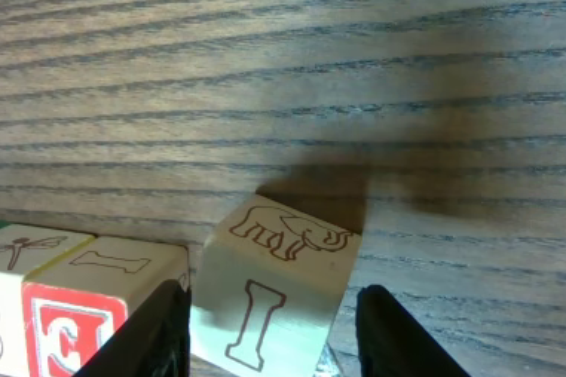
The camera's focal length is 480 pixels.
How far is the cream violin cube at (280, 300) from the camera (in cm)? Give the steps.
Physical span ~ 2.9 cm
Edges: (199, 269), (333, 321)
Apparent span = sqrt((333 - 199)**2 + (321 - 269)**2) = 144 px
Depth = focal length * physical span / apparent span = 480 * 2.9 / 144 = 9.7 cm
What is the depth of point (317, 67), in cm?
11.8
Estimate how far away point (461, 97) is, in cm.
11.0
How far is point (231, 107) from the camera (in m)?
0.126
